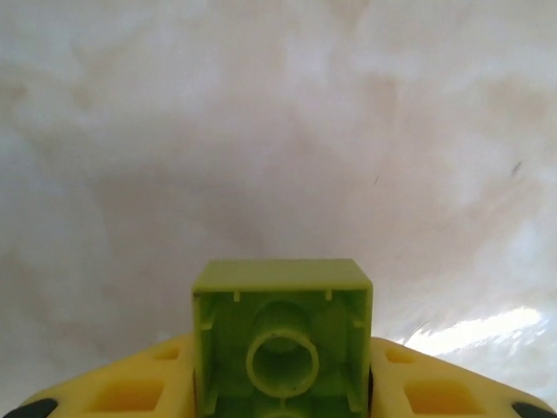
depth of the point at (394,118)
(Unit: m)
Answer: About 0.123 m
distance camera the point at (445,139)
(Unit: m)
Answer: About 0.124 m
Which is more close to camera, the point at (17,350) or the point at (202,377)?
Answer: The point at (202,377)
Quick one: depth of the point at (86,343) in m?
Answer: About 0.121 m
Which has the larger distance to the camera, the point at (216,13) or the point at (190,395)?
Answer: The point at (216,13)
